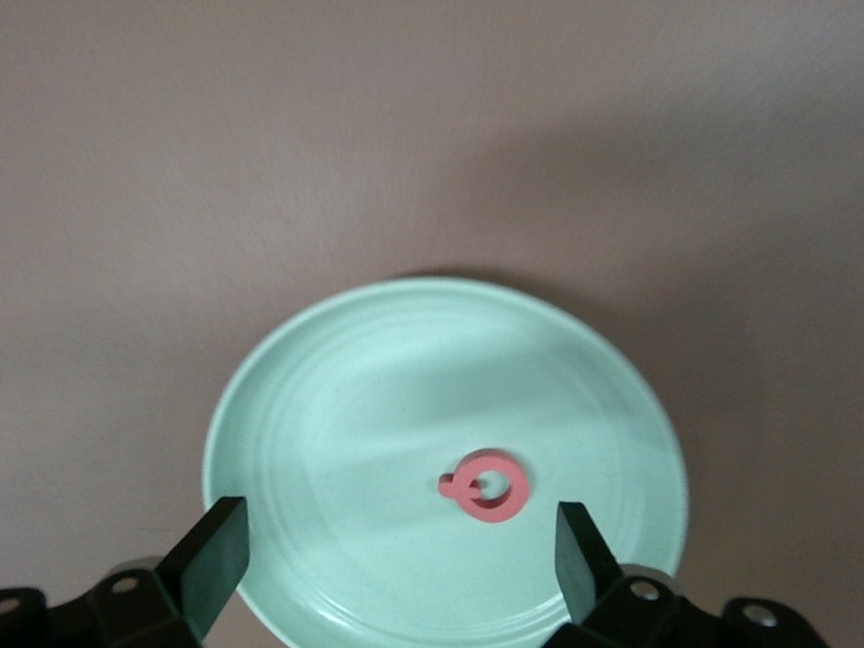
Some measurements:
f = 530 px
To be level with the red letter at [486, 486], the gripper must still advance 7 cm.
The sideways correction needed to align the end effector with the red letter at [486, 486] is 3 cm right.
